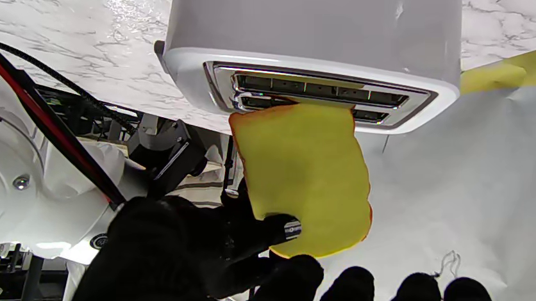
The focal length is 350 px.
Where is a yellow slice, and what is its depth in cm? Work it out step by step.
Pixel: (301, 152)
Opposite edges: (287, 106), (327, 255)
Size in pixels = √((327 - 287)² + (255 - 106)²) = 154 px
Real size ≈ 13.0 cm
Distance from the camera = focal length × real size / size in pixels = 350 × 13.0 / 154 = 29.5 cm
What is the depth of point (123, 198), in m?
0.216
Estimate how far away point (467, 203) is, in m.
0.778
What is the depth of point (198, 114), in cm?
89.9
